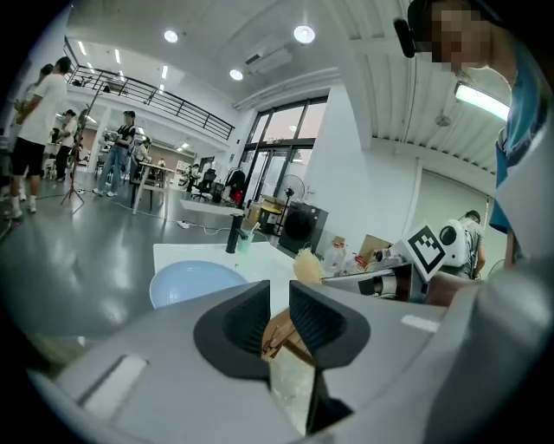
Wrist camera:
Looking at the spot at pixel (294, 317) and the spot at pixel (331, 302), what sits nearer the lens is the spot at pixel (331, 302).
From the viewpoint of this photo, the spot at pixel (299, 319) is 88 millimetres away.
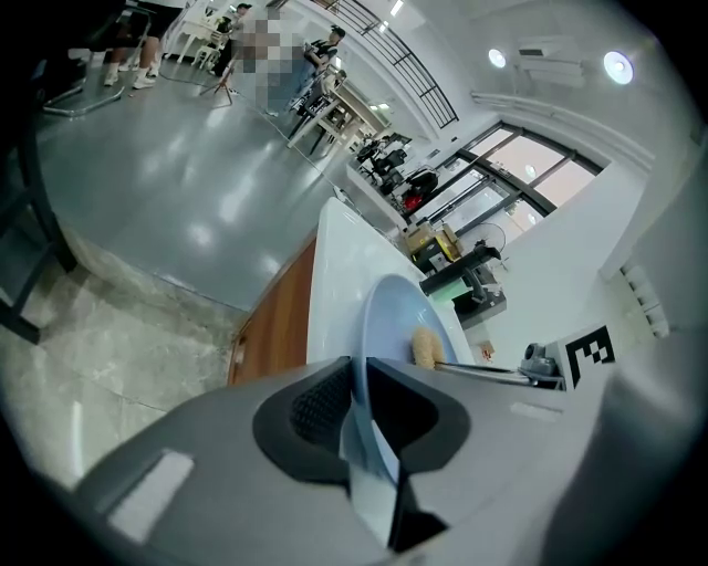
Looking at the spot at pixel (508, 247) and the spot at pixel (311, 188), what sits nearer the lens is the spot at pixel (311, 188).
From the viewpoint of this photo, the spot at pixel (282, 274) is 340 millimetres away.
